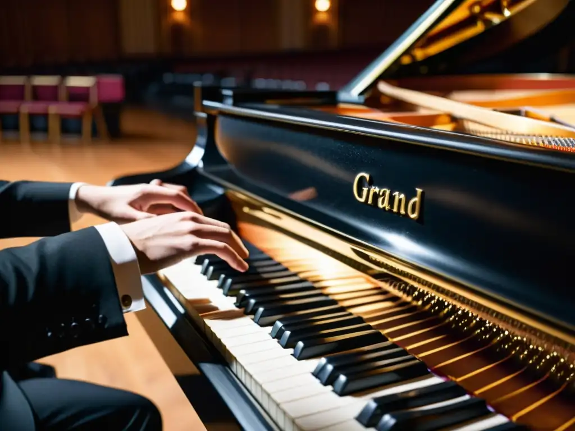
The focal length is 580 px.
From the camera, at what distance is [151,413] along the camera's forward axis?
53.6 inches

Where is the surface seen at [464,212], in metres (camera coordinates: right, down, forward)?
(0.31, 0.00, 1.00)

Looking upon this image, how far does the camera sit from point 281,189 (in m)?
1.58

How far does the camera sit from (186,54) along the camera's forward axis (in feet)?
56.5

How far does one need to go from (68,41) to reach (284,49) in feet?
21.4

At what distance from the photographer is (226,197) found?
1.76 m

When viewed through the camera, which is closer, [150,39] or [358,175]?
[358,175]

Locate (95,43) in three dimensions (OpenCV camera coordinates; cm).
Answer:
(-576, -517, 1739)

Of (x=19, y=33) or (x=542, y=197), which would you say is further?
(x=19, y=33)

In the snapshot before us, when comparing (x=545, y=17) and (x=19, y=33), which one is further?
(x=19, y=33)

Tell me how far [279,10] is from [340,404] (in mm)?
16351

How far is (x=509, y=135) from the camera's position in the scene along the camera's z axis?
1.55 meters

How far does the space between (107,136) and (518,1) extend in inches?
327

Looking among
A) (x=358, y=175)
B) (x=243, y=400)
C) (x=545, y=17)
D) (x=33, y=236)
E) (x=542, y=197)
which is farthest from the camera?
(x=545, y=17)

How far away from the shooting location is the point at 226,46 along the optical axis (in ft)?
57.7

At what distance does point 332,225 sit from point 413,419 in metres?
0.56

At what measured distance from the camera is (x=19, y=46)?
1653cm

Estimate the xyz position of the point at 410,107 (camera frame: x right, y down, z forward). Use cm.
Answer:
(43, -38, 203)

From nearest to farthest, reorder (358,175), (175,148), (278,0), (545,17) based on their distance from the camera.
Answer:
(358,175), (545,17), (175,148), (278,0)

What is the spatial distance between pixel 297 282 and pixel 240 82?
10.2 meters

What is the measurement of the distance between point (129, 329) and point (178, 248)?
224 centimetres

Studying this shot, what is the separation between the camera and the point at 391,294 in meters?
1.18

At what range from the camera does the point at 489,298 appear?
92cm
